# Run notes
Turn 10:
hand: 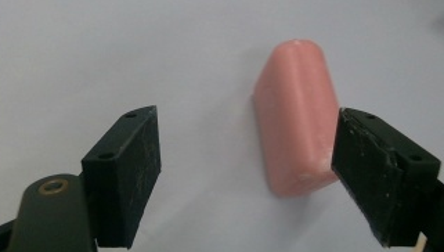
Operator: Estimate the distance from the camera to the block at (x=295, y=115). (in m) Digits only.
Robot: 0.144
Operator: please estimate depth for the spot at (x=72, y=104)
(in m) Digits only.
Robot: 0.185
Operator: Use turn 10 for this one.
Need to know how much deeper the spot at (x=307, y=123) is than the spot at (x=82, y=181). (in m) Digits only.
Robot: 0.066
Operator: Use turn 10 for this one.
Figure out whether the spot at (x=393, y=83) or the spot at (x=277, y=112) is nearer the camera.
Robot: spot at (x=277, y=112)
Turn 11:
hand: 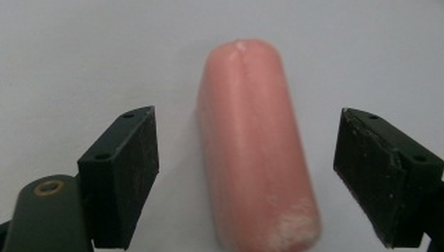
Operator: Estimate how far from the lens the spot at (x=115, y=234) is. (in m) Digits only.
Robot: 0.078
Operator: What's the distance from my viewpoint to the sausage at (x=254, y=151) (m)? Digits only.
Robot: 0.097
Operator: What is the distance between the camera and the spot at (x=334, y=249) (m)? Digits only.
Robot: 0.144
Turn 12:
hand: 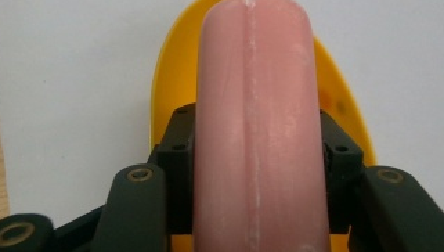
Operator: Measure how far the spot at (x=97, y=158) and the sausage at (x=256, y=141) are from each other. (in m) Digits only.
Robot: 0.102
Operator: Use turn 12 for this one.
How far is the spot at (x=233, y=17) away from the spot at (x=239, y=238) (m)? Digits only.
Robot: 0.060
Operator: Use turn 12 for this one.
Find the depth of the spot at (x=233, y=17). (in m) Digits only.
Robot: 0.086
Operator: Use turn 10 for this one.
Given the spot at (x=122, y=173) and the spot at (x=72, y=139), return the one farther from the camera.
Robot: spot at (x=72, y=139)
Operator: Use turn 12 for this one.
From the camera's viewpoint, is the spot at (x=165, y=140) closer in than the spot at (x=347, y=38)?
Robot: yes
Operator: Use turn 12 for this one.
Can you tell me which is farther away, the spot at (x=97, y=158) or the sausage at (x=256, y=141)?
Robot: spot at (x=97, y=158)
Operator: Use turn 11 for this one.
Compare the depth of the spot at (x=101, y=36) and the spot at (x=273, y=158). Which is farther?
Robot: spot at (x=101, y=36)
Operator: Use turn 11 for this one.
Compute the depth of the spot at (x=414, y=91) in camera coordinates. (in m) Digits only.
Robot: 0.180
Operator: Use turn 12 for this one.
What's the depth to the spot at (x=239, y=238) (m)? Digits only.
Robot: 0.068
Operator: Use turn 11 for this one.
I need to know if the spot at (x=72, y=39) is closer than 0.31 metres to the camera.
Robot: yes
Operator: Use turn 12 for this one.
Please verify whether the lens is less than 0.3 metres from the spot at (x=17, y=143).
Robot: yes
